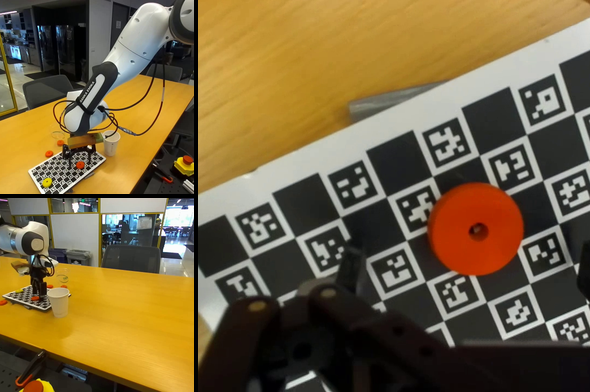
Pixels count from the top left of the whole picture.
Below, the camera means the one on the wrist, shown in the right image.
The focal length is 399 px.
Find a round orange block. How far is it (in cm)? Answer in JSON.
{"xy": [476, 228], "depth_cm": 16.1}
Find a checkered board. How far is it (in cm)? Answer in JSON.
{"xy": [566, 147], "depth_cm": 15.8}
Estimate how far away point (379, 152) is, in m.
0.154
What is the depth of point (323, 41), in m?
0.166
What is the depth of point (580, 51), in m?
0.150
